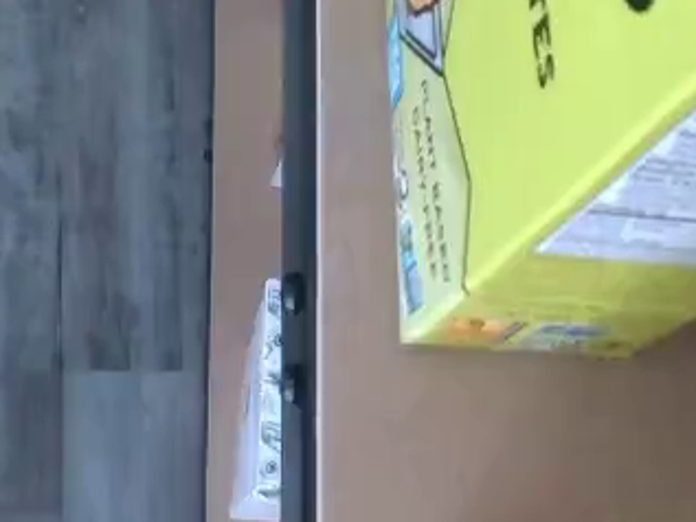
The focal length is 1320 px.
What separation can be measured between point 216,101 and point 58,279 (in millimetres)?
175

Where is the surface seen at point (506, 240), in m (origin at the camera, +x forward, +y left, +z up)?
(0.202, -0.024, 0.003)

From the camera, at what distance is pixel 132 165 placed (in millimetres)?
1026

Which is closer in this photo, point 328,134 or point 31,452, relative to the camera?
point 328,134

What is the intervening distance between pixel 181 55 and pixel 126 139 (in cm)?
8.2

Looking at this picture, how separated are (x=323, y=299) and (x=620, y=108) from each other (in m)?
0.12

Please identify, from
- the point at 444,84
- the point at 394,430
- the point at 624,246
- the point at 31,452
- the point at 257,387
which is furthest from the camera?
the point at 31,452

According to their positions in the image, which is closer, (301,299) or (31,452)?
(301,299)

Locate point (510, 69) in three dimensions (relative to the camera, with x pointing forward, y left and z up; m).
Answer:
(0.197, -0.024, 0.029)

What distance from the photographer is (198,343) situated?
3.259 feet

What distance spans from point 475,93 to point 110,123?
848 millimetres

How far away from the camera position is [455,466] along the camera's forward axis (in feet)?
0.86

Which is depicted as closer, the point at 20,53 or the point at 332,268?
the point at 332,268

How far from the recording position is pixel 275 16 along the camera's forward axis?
0.99 m

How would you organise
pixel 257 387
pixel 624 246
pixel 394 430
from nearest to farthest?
pixel 624 246 < pixel 394 430 < pixel 257 387

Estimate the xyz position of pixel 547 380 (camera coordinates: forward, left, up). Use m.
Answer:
(0.269, -0.041, -0.025)

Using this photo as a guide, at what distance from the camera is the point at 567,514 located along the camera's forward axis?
0.26 m

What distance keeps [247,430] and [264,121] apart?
268mm

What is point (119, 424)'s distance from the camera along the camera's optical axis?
0.97m

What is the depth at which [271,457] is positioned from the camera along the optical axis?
0.72 m

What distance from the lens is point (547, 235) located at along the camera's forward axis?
19.2 centimetres

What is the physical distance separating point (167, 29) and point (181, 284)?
0.21m

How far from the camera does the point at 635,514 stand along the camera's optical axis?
264mm
